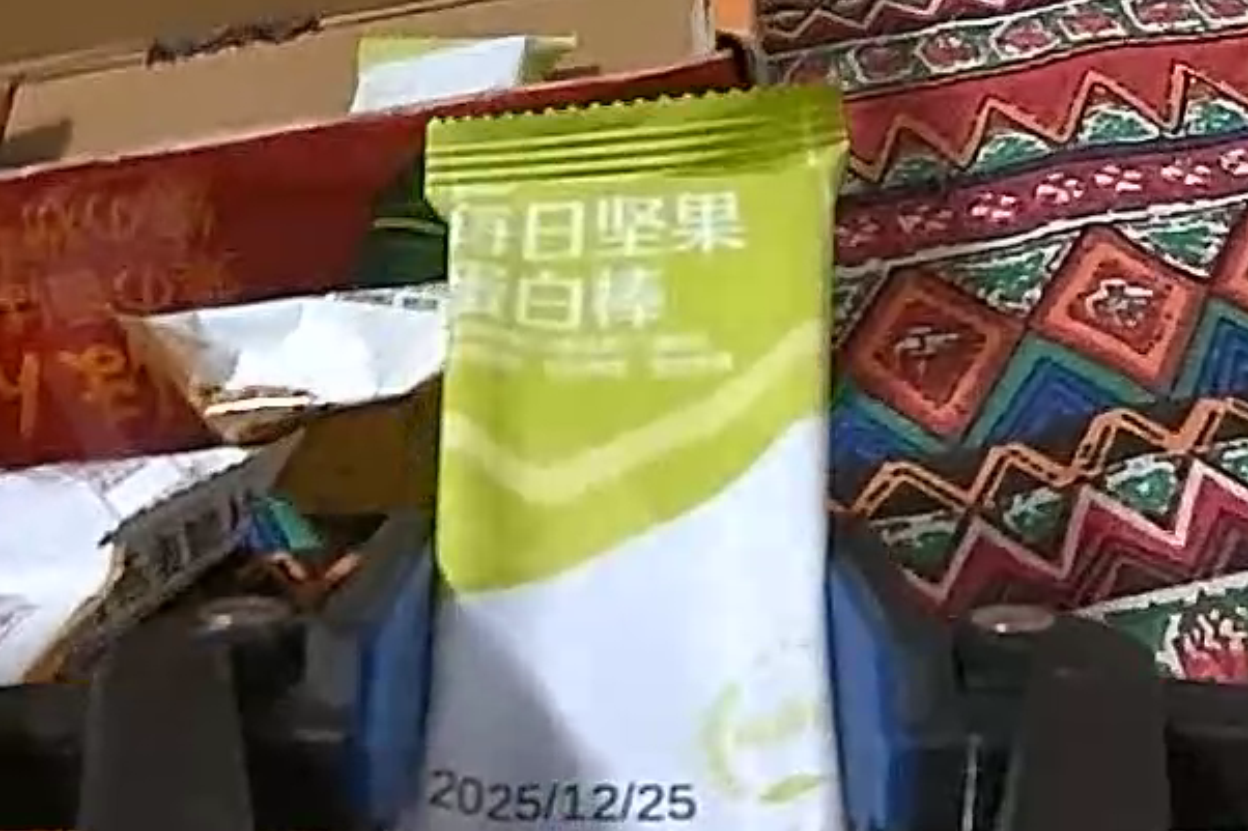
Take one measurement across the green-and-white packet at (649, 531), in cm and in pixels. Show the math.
True size ≈ 3.6 cm
Edges: (437, 534), (826, 529)
Size in pixels = √((826 − 437)² + (534 − 529)²) = 389 px
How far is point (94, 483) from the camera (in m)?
0.218
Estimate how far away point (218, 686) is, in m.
0.088
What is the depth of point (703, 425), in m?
0.147
